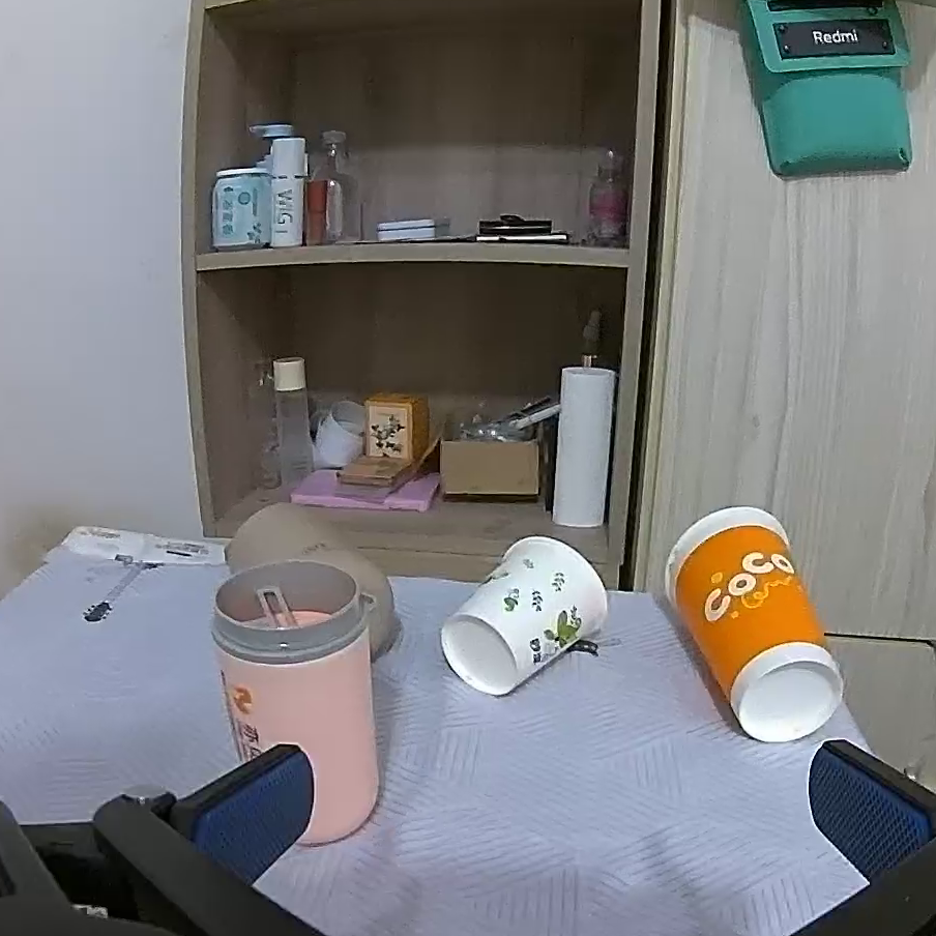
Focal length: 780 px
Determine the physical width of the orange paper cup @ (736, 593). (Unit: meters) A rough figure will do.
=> 0.07 m
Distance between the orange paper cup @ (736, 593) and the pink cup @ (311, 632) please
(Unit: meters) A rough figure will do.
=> 0.25 m
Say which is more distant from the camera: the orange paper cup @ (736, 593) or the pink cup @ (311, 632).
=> The orange paper cup
